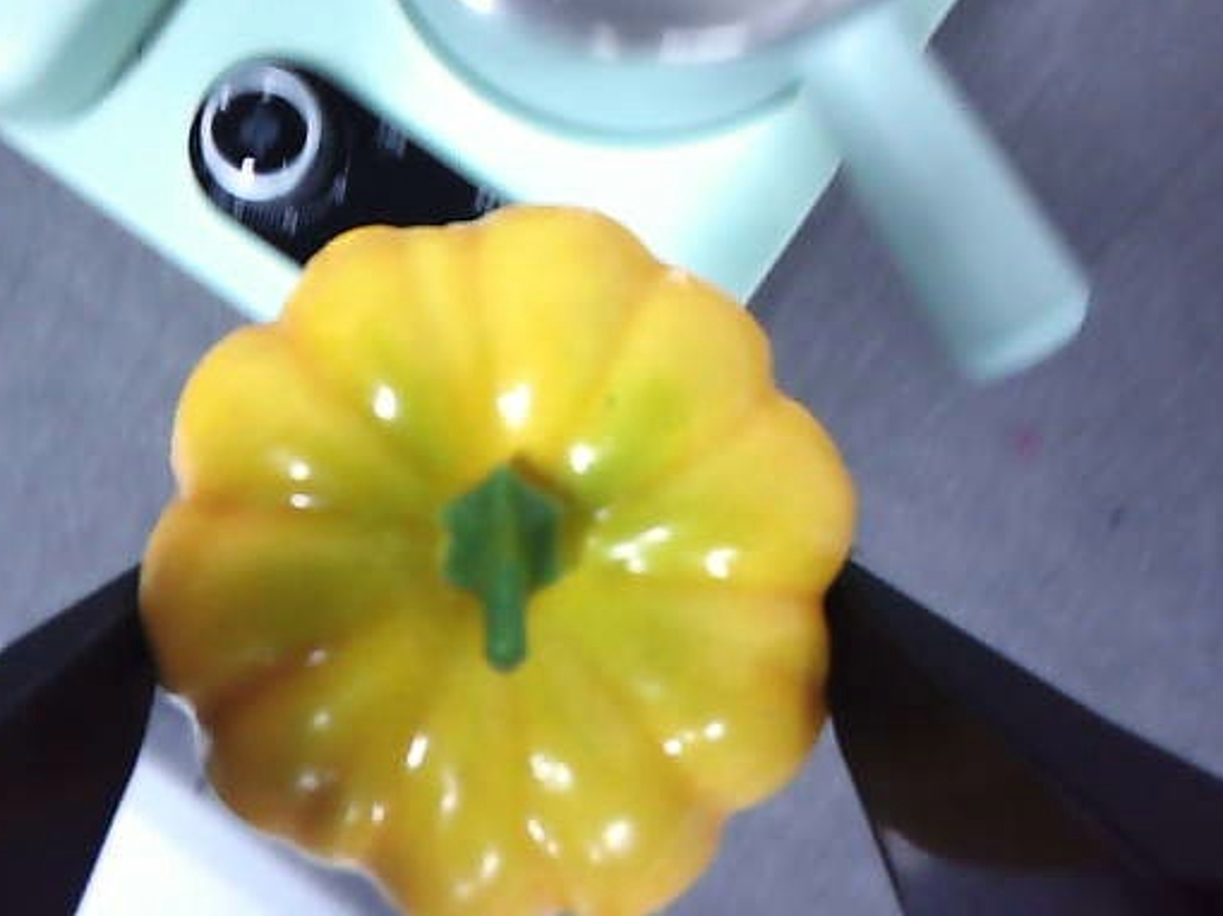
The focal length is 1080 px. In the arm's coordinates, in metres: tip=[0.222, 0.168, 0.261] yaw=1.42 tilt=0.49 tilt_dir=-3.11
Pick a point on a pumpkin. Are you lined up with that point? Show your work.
Pumpkin: at (497, 559)
Going straight down, the gripper lands at: (495, 596)
Gap right in the picture ≈ 0.002 m
Gap up in the picture ≈ 0.006 m
Picture right, in the arm's axes = (cos(yaw), sin(yaw)) = (cos(1.42), sin(1.42)) = (0.150, 0.989)
Picture up, in the arm's axes = (-sin(yaw), cos(yaw)) = (-0.989, 0.150)
Move = gap right * picture right + gap up * picture up = 0.002 * (0.150, 0.989) + 0.006 * (-0.989, 0.150) = (-0.006, 0.003) m
Goal = tip + move = (0.222, 0.168) + (-0.006, 0.003) = (0.216, 0.171) m
Length of the move = sqrt((-0.006)^2 + 0.003^2) = 0.007 m
Lined up (within 0.02 m)? 0.007 < 0.02, so yes
